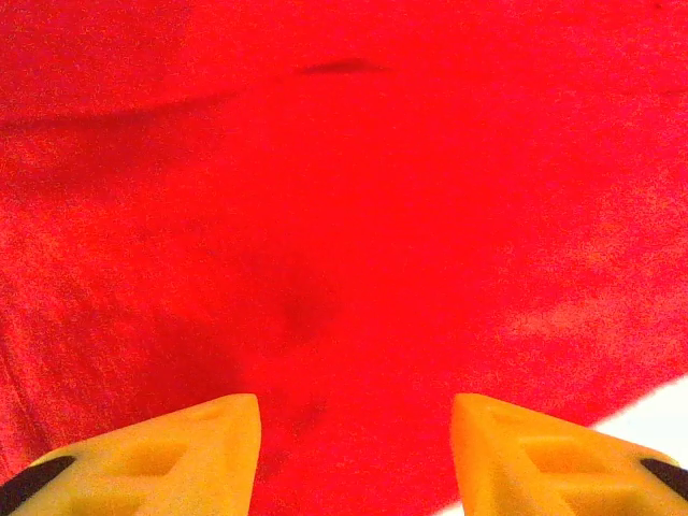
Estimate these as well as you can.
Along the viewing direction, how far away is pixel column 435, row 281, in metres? 0.127
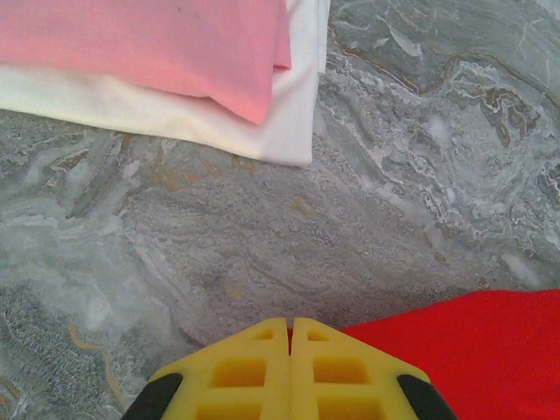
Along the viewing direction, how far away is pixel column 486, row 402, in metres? 0.190
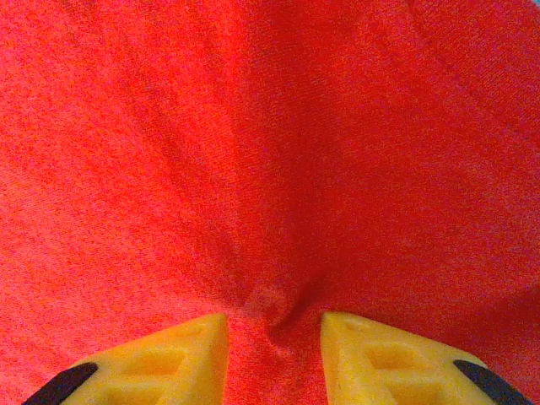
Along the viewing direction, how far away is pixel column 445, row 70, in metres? 0.075
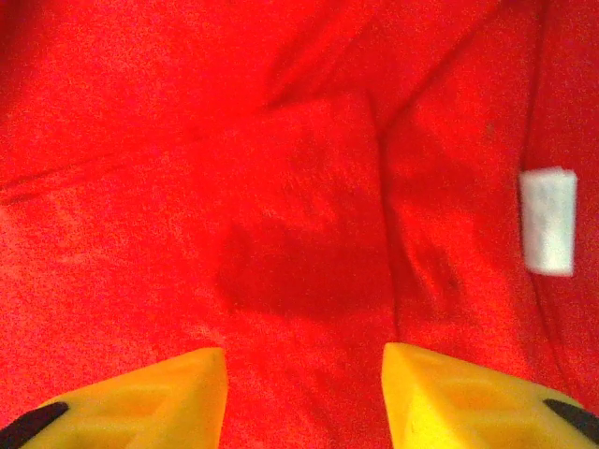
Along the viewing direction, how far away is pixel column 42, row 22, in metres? 0.114
